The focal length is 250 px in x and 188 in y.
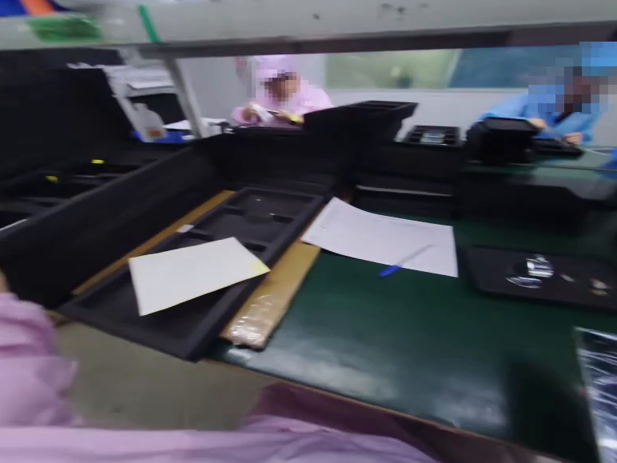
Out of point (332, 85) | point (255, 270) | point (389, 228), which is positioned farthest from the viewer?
point (332, 85)

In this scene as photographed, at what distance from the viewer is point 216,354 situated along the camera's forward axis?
1.097 ft

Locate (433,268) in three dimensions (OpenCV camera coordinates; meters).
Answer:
(0.228, 0.090, 0.456)

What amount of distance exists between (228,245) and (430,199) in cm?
51.1

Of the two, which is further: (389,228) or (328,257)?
(389,228)

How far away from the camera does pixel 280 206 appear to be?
0.598 m

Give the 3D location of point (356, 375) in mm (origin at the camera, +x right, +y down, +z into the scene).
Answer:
(58, 233, 297)

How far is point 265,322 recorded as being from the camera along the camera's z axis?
0.355 metres

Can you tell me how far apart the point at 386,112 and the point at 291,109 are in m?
0.679

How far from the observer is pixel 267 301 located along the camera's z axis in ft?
1.257

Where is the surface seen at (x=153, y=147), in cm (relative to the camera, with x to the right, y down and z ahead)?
(-37.0, -26.2, 62.6)

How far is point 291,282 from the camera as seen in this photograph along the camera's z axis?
1.368ft

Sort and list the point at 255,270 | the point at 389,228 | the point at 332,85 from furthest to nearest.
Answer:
1. the point at 332,85
2. the point at 389,228
3. the point at 255,270

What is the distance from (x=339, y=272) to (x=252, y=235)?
19.3 centimetres

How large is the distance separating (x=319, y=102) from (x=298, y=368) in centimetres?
161.7

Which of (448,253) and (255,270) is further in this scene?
(448,253)

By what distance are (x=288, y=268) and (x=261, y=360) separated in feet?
0.600

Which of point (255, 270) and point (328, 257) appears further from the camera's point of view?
point (328, 257)

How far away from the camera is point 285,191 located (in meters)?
0.661

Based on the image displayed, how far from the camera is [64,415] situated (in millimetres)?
252

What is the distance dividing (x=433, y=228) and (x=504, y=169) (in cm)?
61.0

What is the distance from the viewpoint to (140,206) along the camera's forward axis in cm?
48.7

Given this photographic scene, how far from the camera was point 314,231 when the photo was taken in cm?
52.7
